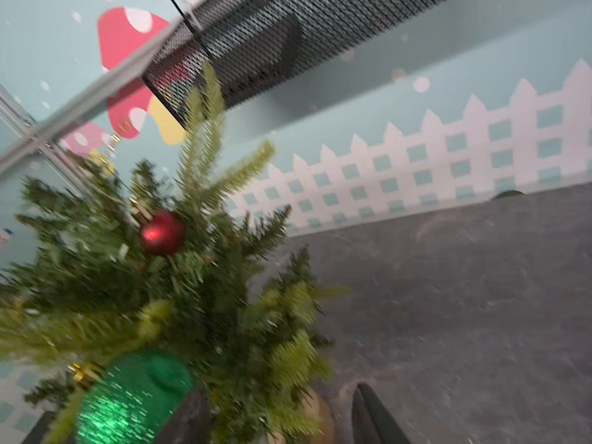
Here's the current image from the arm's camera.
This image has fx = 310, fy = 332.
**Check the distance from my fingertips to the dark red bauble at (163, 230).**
13.1 cm away.

